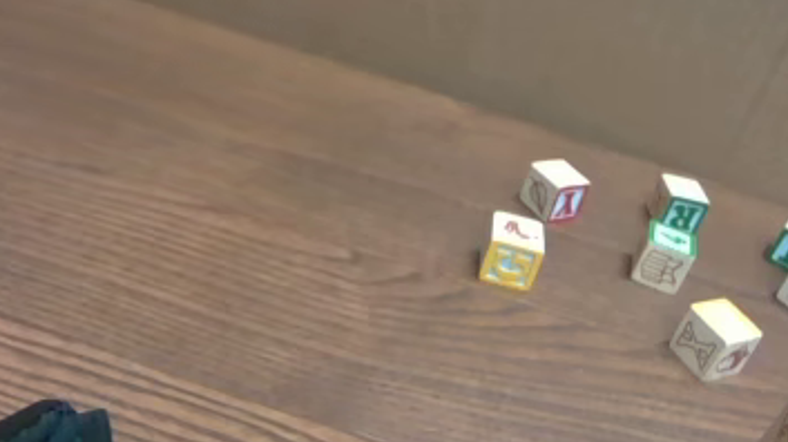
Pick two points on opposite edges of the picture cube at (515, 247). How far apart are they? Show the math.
Physical size ≈ 4.0 cm
Edges: (505, 286), (523, 217)
Size in the image = √((523 - 505)² + (286 - 217)²) = 71 px
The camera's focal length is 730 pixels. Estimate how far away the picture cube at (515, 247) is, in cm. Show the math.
Distance = focal length · physical size / size in the image = 730 · 4.0 / 71 = 41.1 cm
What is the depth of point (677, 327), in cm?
42.5
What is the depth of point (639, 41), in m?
0.584
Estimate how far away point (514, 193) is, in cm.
51.3
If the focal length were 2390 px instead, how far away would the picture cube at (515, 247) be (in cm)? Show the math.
Distance = focal length · physical size / size in the image = 2390 · 4.0 / 71 = 134.6 cm
